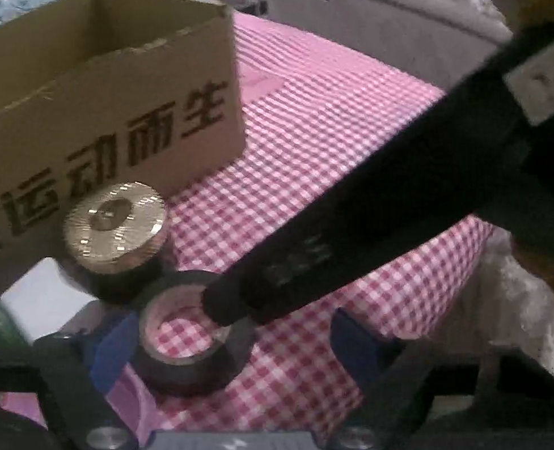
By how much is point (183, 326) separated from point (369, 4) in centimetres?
62.7

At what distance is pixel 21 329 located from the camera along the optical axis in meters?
0.183

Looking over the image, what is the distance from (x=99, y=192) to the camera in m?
0.220

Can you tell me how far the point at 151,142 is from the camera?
0.243 meters

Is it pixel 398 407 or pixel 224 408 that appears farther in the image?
pixel 224 408

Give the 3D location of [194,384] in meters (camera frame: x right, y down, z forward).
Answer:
(-0.036, 0.072, 0.178)

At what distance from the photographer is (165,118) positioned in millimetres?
240

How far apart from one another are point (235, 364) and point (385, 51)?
63.6 cm

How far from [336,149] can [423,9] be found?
0.411 meters

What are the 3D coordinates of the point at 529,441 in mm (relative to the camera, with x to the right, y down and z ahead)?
(44, 36, 56)

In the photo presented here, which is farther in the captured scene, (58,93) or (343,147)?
(343,147)

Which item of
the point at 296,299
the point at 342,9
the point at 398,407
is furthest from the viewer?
the point at 342,9

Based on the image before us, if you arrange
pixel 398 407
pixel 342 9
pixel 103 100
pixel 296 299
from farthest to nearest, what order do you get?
1. pixel 342 9
2. pixel 103 100
3. pixel 296 299
4. pixel 398 407

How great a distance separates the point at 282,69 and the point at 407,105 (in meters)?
0.131

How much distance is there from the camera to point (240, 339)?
0.194m

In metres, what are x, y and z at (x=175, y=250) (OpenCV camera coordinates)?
(-0.058, 0.015, 0.238)

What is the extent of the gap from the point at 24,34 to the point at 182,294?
30.1cm

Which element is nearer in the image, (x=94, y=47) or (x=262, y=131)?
(x=262, y=131)

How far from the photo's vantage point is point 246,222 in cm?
26.1

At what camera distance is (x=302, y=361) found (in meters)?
0.194

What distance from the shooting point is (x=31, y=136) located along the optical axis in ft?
0.600

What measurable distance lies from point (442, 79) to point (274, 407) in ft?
1.955

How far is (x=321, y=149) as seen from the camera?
1.010ft
